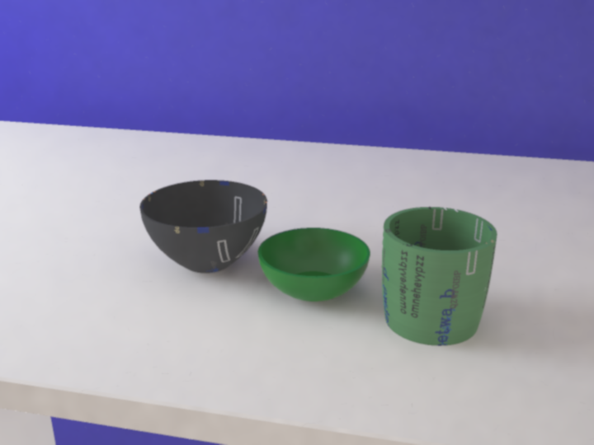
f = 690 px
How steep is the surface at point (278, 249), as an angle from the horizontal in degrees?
69
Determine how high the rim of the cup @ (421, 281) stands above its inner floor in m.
0.081
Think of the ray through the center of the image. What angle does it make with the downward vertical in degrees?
66
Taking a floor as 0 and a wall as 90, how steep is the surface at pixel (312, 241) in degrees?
69
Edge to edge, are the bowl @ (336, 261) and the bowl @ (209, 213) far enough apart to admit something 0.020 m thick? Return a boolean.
false
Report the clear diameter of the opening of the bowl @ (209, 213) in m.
0.115
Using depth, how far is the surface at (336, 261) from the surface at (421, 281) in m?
0.141
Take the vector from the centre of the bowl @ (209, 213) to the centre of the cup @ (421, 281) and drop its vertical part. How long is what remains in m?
0.226
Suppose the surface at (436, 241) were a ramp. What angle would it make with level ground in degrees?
88
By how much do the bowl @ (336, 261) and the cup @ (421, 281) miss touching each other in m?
0.018
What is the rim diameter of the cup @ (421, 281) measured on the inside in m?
0.079
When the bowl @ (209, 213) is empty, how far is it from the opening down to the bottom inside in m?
0.060
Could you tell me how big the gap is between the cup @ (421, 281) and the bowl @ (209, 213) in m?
0.122
